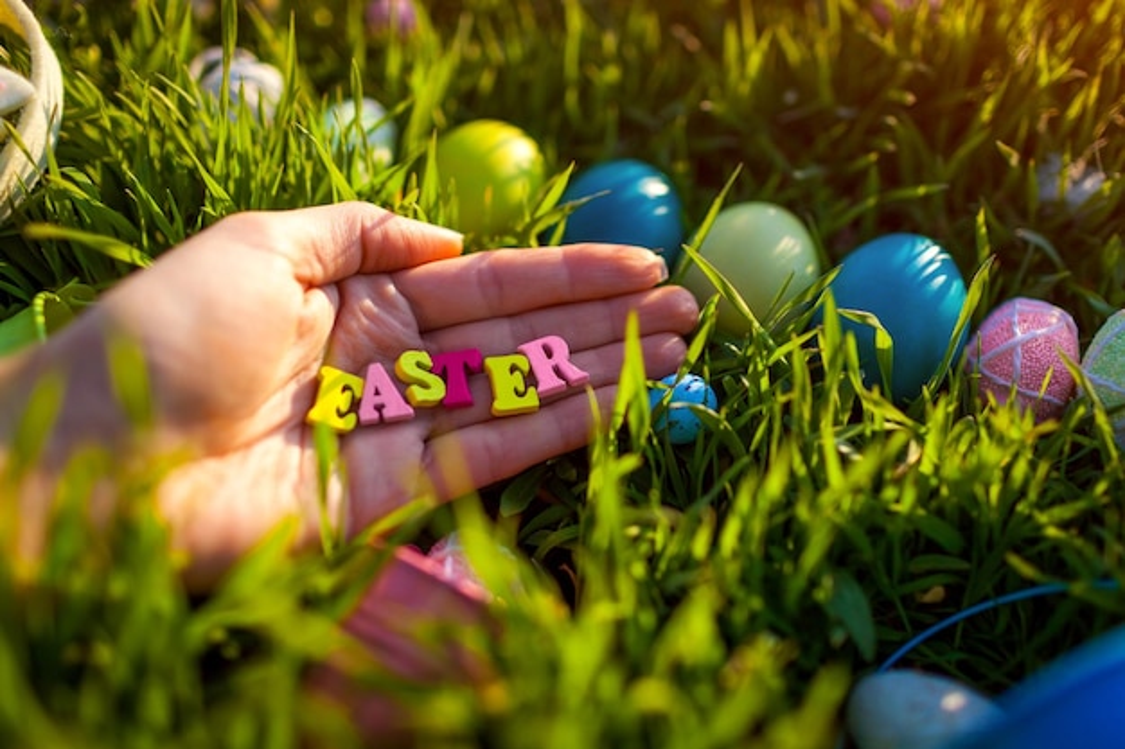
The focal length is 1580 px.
How far into the scene is the easter egg seen at (903, 306), counting from the camera in mm? Just the number. -> 508
Is the pink egg seen at (1027, 356) more than 70 mm wide, edge to edge? -> No.
Tell me the distance from the viewpoint to the wooden letter seen at (552, 365). Measure in mm. Just the number. -> 502
What would the yellow wooden letter seen at (336, 399) measure tip to tip in mm? Just the number. -> 18
Would a ruler show the green egg seen at (755, 261) as wider than 60 mm? -> No.
The green egg seen at (755, 261) is how far from the camera in mm? Just the number. -> 530
i need the depth for the pink egg seen at (1027, 356)
Measure in mm. Just the number. -> 496
Could you work out the distance between the pink egg seen at (1027, 356) and the yellow wooden letter seen at (336, 399) in mm? Just the number. -> 215
